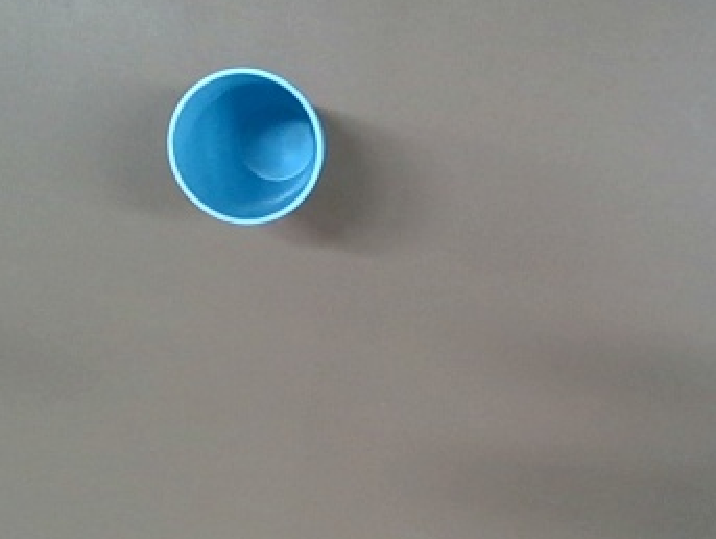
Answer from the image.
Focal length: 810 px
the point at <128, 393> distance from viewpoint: 563 mm.
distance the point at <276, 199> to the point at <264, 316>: 95 mm.
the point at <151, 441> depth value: 568 mm.
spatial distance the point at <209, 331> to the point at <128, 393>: 73 mm.
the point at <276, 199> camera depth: 488 mm.
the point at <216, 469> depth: 569 mm.
